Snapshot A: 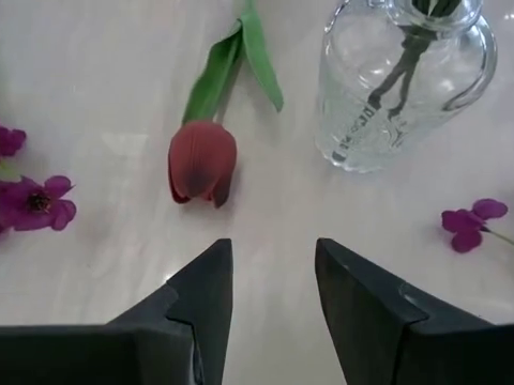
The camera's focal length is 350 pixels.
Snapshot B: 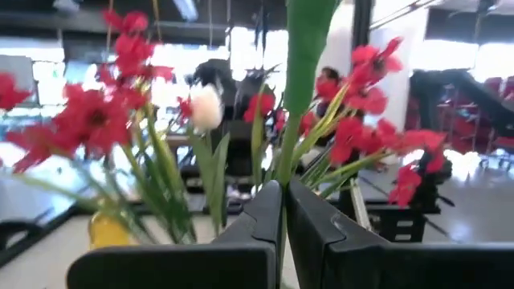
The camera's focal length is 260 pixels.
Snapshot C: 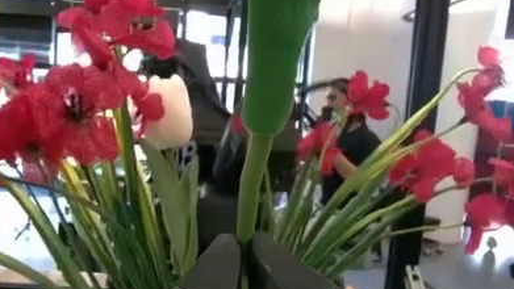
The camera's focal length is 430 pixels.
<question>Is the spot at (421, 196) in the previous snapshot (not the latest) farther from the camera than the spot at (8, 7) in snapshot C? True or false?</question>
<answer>false</answer>
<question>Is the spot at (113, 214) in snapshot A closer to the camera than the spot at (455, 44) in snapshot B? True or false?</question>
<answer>true</answer>
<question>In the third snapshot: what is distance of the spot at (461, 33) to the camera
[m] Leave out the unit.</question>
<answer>4.267</answer>
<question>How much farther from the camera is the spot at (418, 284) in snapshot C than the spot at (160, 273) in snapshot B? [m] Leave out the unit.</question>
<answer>0.627</answer>
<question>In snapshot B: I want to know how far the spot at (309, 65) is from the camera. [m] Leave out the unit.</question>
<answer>0.089</answer>
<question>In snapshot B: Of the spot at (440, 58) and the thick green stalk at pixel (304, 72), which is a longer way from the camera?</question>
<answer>spot at (440, 58)</answer>
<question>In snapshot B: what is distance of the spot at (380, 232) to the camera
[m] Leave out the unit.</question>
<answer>0.758</answer>
